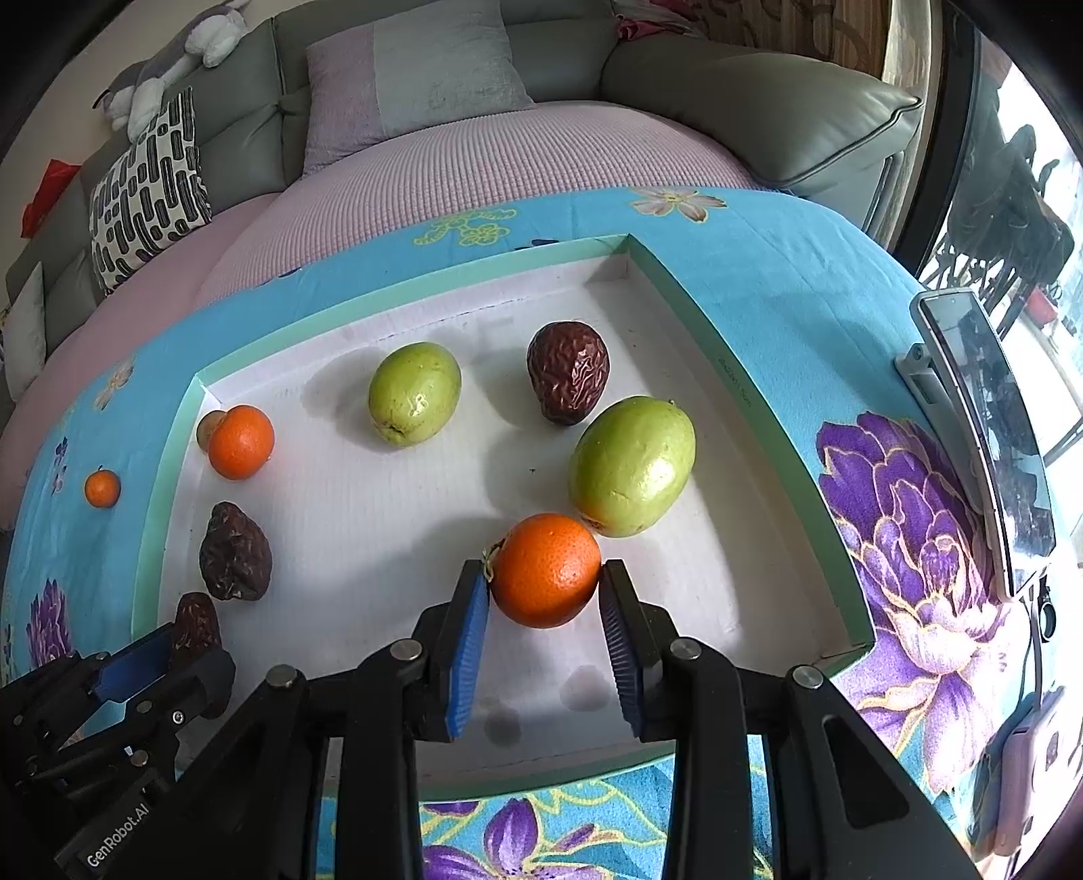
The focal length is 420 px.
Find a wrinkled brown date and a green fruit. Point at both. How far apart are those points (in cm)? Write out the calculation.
Wrinkled brown date: at (566, 355), depth: about 15.8 cm
Green fruit: at (633, 459), depth: about 12.2 cm
Offset across the image: about 4.5 cm
Depth offset = 15.8 - 12.2 = 3.6 cm
Total distance = sqrt(offset across the image^2 + depth offset^2) = sqrt(4.5^2 + 3.6^2) = 5.8 cm
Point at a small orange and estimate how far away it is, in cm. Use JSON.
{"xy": [238, 447], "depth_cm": 16.1}
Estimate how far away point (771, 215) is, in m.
0.263
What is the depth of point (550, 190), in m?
0.330
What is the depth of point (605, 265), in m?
0.218
